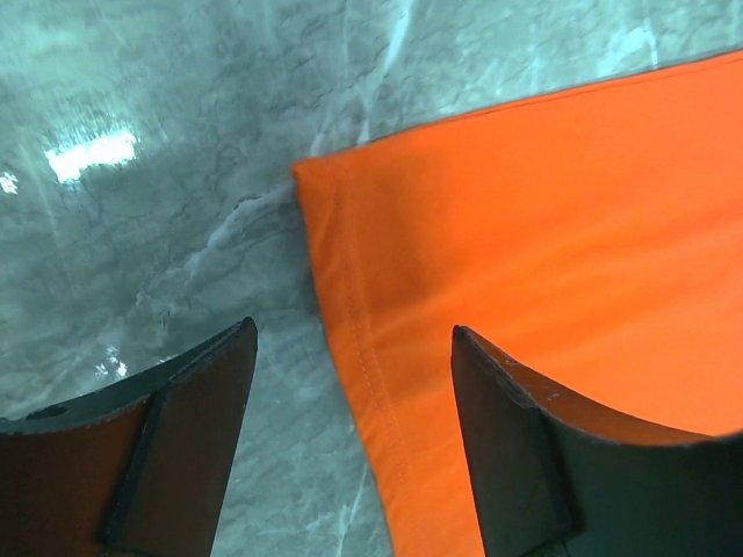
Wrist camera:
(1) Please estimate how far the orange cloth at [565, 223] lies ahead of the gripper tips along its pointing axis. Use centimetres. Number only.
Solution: 6.5
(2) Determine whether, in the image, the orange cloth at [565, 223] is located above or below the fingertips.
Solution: above
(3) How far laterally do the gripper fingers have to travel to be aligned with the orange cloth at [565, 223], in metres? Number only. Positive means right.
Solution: 0.090
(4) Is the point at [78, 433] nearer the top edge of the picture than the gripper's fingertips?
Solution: no
